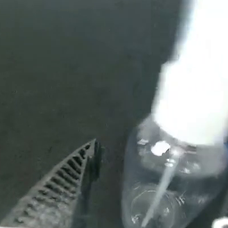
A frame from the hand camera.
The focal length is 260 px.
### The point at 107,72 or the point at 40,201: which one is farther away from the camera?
The point at 107,72.

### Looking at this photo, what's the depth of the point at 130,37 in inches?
11.2 in.

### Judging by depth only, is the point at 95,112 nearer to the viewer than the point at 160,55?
Yes.

